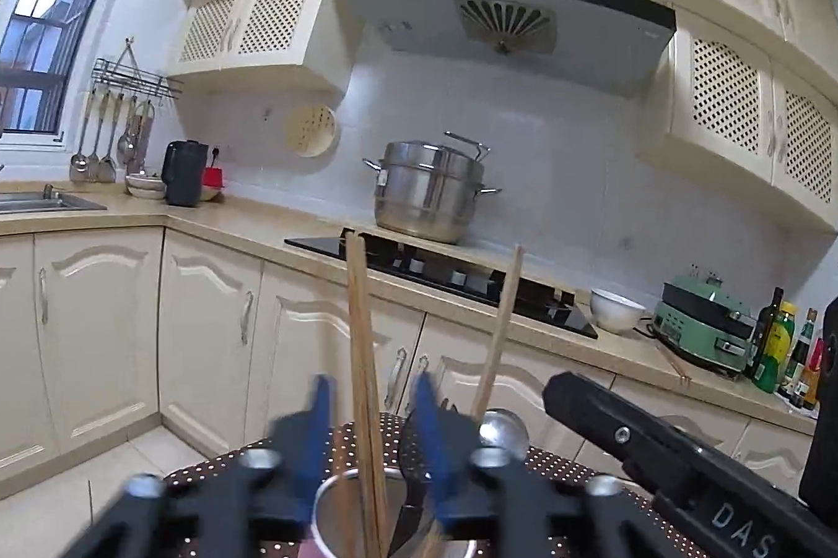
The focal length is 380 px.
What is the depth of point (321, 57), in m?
1.113
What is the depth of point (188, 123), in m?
1.519
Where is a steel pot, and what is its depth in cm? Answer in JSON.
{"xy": [427, 190], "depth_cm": 91.9}
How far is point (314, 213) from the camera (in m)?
1.450
